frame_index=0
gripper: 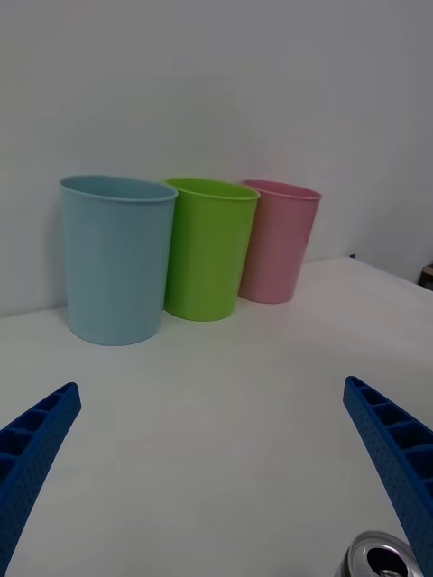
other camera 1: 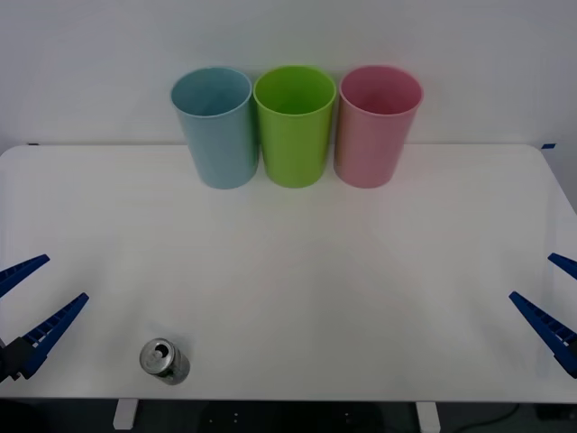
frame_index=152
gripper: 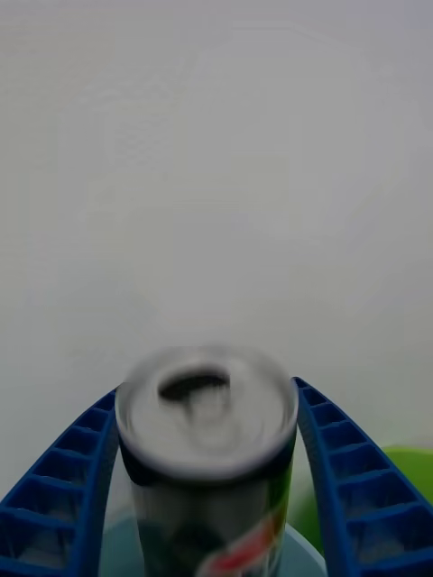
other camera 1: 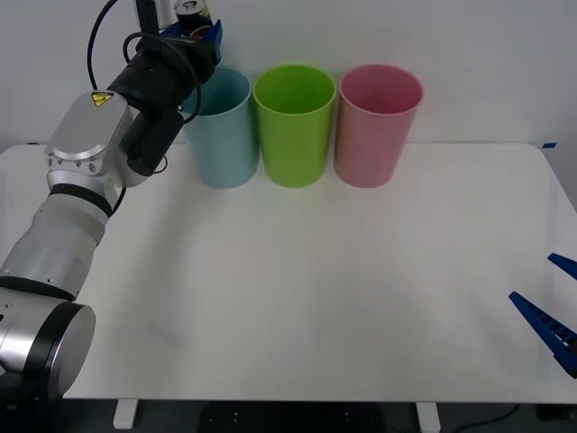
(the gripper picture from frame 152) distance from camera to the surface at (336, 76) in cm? 19.6
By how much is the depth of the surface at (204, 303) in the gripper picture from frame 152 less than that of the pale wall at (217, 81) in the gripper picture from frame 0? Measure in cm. 40.2
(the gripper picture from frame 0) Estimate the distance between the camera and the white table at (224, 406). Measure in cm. 45.4
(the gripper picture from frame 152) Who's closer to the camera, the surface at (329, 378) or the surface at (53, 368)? surface at (53, 368)
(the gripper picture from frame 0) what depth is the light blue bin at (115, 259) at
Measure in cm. 47.3
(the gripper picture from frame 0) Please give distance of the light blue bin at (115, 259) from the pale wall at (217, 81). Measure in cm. 37.4
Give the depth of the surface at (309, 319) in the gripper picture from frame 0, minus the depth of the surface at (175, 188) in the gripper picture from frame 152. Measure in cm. 50.7
